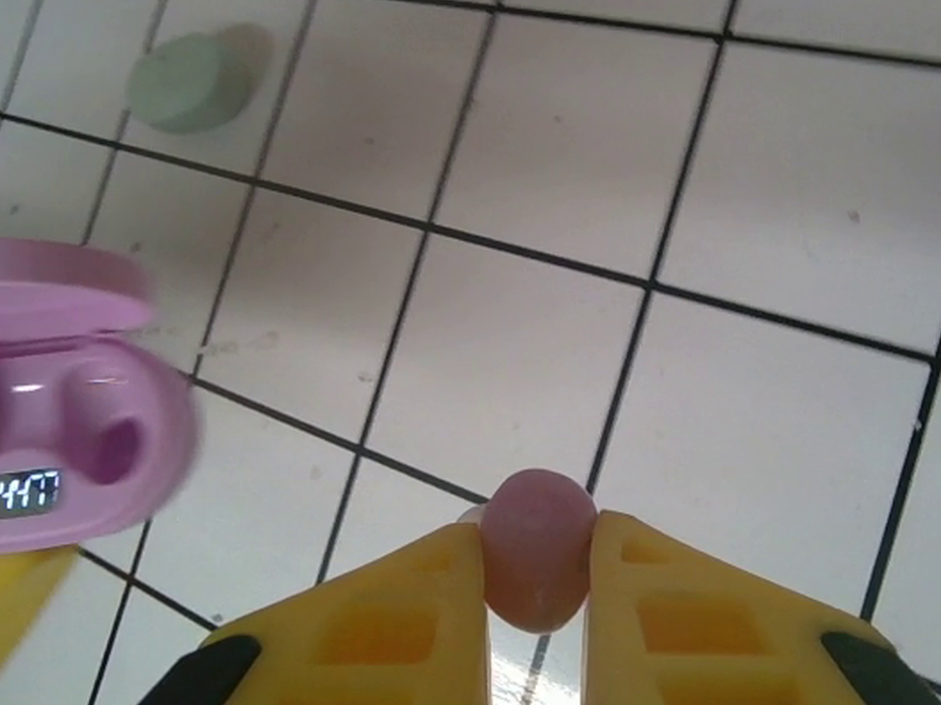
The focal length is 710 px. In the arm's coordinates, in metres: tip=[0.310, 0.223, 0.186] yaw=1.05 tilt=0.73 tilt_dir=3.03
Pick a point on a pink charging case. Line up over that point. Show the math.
Pink charging case: pixel (75, 429)
Going straight down, the gripper lands at: (536, 562)
Error right in the picture: about -0.098 m
Error up in the picture: about 0.020 m
Picture right, in the arm's axes = (cos(yaw), sin(yaw)) = (cos(1.05), sin(1.05)) = (0.498, 0.867)
Picture up, in the arm's axes = (-sin(yaw), cos(yaw)) = (-0.867, 0.498)
Move = error right * picture right + error up * picture up = -0.098 * (0.498, 0.867) + 0.020 * (-0.867, 0.498) = (-0.066, -0.075) m
New position = tip + move = (0.310, 0.223) + (-0.066, -0.075) = (0.244, 0.148) m
Distance to move = sqrt((-0.066)^2 + (-0.075)^2) = 0.100 m
Already lined up (within 0.02 m)? 0.100 >= 0.02, so no
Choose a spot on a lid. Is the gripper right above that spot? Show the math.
Lid: pixel (15, 290)
Going straight down, the gripper lands at: (536, 562)
Error right in the picture: about -0.085 m
Error up in the picture: about 0.041 m
Picture right, in the arm's axes = (cos(yaw), sin(yaw)) = (cos(1.05), sin(1.05)) = (0.498, 0.867)
Picture up, in the arm's axes = (-sin(yaw), cos(yaw)) = (-0.867, 0.498)
Move = error right * picture right + error up * picture up = -0.085 * (0.498, 0.867) + 0.041 * (-0.867, 0.498) = (-0.078, -0.053) m
New position = tip + move = (0.310, 0.223) + (-0.078, -0.053) = (0.232, 0.170) m
Distance to move = sqrt((-0.078)^2 + (-0.053)^2) = 0.094 m
Lined up (within 0.02 m)? 0.094 >= 0.02, so no
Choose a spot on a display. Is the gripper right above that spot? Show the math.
Display: pixel (27, 491)
Going straight down, the gripper lands at: (536, 562)
Error right in the picture: about -0.101 m
Error up in the picture: about 0.008 m
Picture right, in the arm's axes = (cos(yaw), sin(yaw)) = (cos(1.05), sin(1.05)) = (0.498, 0.867)
Picture up, in the arm's axes = (-sin(yaw), cos(yaw)) = (-0.867, 0.498)
Move = error right * picture right + error up * picture up = -0.101 * (0.498, 0.867) + 0.008 * (-0.867, 0.498) = (-0.057, -0.084) m
New position = tip + move = (0.310, 0.223) + (-0.057, -0.084) = (0.253, 0.139) m
Distance to move = sqrt((-0.057)^2 + (-0.084)^2) = 0.102 m
Lined up (within 0.02 m)? 0.102 >= 0.02, so no
